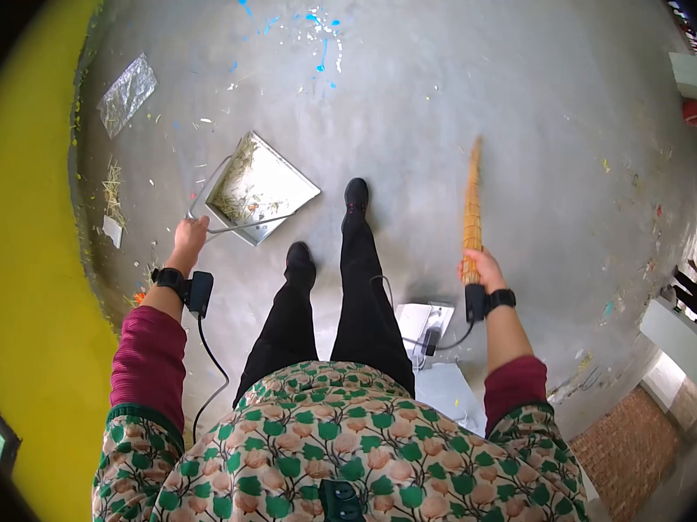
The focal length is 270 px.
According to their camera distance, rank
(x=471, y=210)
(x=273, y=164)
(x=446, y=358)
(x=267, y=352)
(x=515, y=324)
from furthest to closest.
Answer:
(x=446, y=358)
(x=273, y=164)
(x=471, y=210)
(x=267, y=352)
(x=515, y=324)

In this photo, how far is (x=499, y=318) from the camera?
1.284 ft

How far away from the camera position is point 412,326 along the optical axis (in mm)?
1157

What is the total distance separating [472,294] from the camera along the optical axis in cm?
42.1

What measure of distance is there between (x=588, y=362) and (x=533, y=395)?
2.739 metres

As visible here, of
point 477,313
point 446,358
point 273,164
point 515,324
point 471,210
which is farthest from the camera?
point 446,358

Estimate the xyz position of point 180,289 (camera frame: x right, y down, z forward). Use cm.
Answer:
(-25.2, 4.2, 34.3)

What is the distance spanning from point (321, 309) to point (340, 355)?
557 mm

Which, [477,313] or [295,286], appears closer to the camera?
[477,313]

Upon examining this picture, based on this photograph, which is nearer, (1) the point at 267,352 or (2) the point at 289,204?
(1) the point at 267,352

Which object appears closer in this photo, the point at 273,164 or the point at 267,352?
the point at 267,352

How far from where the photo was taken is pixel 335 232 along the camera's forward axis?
3.443ft

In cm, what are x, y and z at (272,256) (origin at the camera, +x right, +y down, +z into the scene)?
(-30.8, -1.8, 106.7)

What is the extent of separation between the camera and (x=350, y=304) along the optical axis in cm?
64.7

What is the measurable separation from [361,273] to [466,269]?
0.881 feet

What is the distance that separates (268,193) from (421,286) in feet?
2.578

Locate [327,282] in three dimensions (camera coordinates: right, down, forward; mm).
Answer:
(-93, 93, 1163)

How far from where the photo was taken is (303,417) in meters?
0.202

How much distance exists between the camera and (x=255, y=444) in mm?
161

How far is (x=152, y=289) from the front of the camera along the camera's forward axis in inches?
12.15

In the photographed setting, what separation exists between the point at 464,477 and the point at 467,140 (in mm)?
1151

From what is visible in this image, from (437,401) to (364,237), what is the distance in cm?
74.4

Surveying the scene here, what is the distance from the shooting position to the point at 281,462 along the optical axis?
0.149 m
